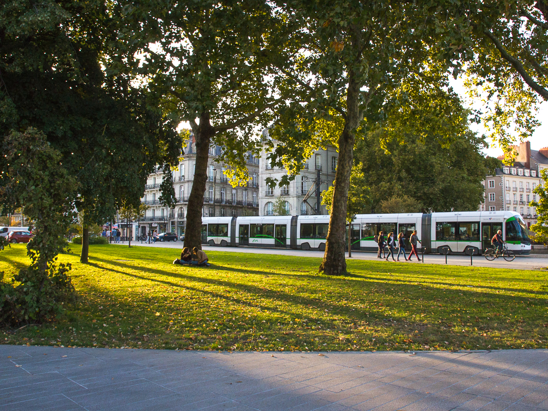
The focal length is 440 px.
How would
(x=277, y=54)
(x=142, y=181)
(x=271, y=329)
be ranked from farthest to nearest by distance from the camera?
1. (x=277, y=54)
2. (x=142, y=181)
3. (x=271, y=329)

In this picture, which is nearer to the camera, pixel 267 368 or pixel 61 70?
pixel 267 368

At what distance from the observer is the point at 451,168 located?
155ft

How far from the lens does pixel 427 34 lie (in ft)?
35.8

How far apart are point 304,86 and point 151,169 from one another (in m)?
7.02

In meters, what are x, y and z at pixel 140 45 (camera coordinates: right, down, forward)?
(-3.13, -3.74, 10.30)

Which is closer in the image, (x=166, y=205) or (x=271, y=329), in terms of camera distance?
(x=271, y=329)

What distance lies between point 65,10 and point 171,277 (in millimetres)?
7976

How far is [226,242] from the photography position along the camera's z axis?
148ft

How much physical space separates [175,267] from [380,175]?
36001mm

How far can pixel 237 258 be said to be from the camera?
23116mm

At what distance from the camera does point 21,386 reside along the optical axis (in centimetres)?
411

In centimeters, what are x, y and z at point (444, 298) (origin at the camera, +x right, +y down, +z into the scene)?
(388, 211, 979)

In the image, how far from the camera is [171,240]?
64.2 metres

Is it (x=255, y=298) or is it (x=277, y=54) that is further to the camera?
(x=277, y=54)

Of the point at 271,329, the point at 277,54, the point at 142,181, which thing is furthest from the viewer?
the point at 277,54

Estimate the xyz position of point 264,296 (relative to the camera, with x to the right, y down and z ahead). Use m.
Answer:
(-0.20, 2.04, 9.77)

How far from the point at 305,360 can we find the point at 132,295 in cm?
628

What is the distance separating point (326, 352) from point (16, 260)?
19160 mm

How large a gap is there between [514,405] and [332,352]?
7.38ft

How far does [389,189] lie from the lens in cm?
4606

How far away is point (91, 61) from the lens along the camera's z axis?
10.7m

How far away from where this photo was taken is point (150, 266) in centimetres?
1778
